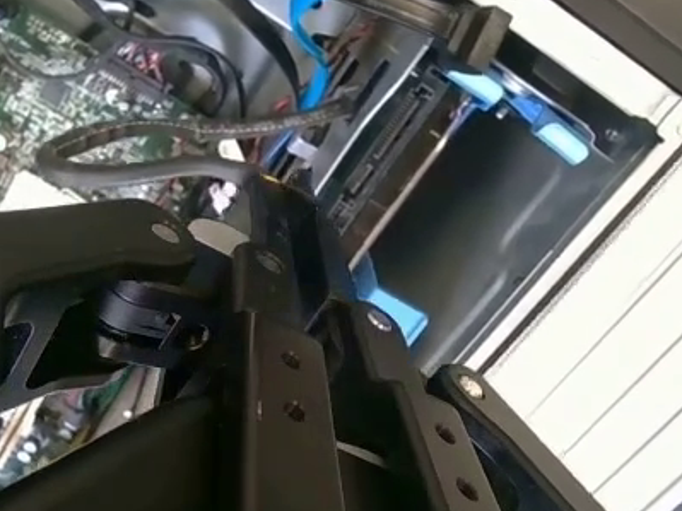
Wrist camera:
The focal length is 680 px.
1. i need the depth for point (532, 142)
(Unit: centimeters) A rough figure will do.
Maybe 26 cm.
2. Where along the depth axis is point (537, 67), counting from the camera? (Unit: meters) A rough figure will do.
Roughly 0.19 m from the viewpoint.
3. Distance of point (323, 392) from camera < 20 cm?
yes
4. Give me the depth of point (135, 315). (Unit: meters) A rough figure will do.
0.11 m.
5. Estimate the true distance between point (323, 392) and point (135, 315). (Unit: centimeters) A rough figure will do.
About 4 cm.
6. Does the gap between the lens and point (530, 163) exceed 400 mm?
no
